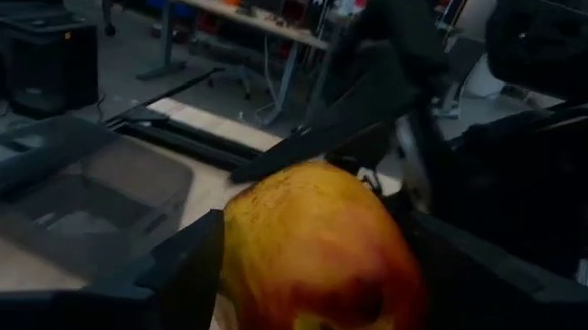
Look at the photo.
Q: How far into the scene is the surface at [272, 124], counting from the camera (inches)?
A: 101.7
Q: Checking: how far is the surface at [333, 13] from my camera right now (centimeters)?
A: 198.2
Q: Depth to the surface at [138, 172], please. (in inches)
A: 15.7
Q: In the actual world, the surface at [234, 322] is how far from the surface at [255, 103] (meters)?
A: 2.835
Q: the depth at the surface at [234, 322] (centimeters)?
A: 9.1
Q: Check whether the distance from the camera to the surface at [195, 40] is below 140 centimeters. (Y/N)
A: N
